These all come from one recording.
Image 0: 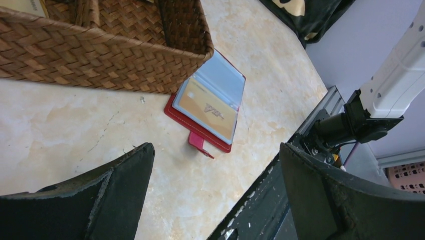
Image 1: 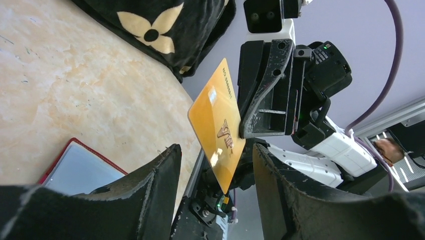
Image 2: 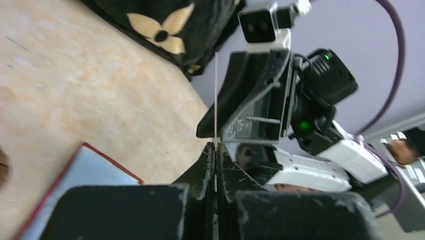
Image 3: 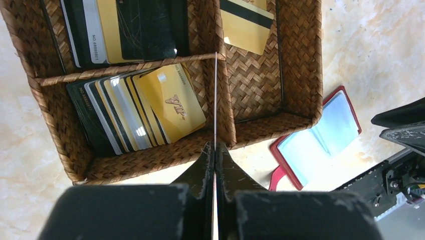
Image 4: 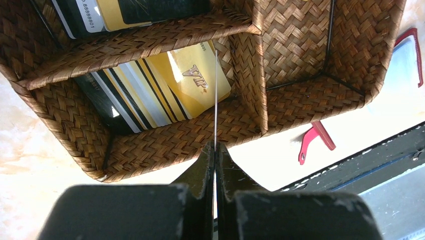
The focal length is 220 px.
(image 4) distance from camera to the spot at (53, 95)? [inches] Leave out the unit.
6.0
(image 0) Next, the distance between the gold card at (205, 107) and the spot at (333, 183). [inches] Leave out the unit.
8.4
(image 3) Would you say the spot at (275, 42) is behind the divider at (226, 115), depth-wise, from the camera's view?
Yes.
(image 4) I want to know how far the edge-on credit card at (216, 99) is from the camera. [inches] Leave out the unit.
8.6
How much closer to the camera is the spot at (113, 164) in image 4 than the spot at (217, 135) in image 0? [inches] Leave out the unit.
3.7
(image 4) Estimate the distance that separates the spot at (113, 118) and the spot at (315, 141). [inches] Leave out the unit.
11.0
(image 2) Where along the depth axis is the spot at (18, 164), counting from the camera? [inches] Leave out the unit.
8.3
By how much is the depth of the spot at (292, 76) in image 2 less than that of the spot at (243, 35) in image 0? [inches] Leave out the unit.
8.1
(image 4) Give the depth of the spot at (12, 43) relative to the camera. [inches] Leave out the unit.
5.2
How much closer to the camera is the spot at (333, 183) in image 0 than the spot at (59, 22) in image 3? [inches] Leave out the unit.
5.1
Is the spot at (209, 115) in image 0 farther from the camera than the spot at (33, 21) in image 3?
Yes.
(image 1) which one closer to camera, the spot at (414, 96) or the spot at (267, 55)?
spot at (267, 55)
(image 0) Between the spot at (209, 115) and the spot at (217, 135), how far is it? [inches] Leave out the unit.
1.0
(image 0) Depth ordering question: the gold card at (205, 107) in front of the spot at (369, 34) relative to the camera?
Yes.
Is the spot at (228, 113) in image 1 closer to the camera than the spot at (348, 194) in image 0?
No.
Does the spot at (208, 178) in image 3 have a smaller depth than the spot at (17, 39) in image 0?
Yes.
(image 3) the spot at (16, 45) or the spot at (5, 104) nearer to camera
spot at (16, 45)
